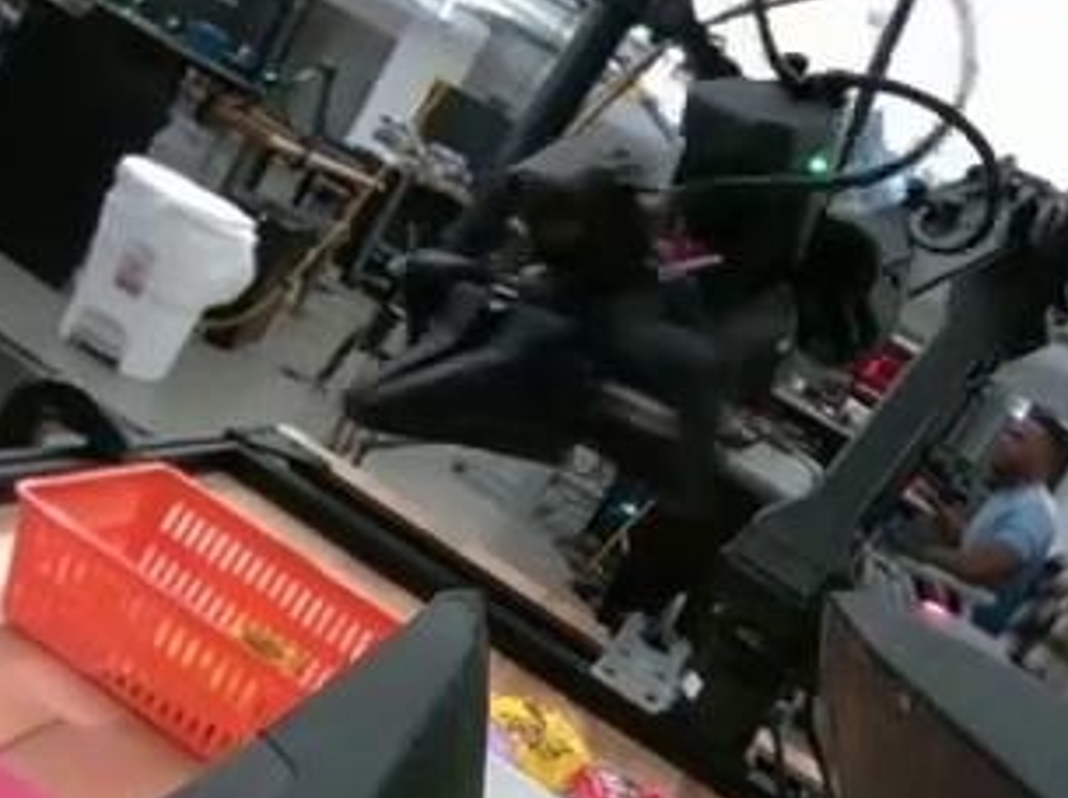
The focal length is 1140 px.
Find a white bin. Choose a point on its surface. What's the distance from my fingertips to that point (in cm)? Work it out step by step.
Where the fingertips would meet: at (661, 639), depth ≈ 11.0 cm
White bin: at (176, 236), depth ≈ 362.3 cm
Ahead = object depth - fingertip depth = 362.3 - 11.0 = 351.3 cm
Right of the fingertips ≈ -122.3 cm
Down from the fingertips ≈ -67.4 cm
Straight-line distance = √(ahead² + right² + down²) = √(351.3² + (-122.3)² + (-67.4)²) = 378.0 cm
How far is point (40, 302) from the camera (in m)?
3.863
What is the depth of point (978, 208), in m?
0.613
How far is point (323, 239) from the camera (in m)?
4.733
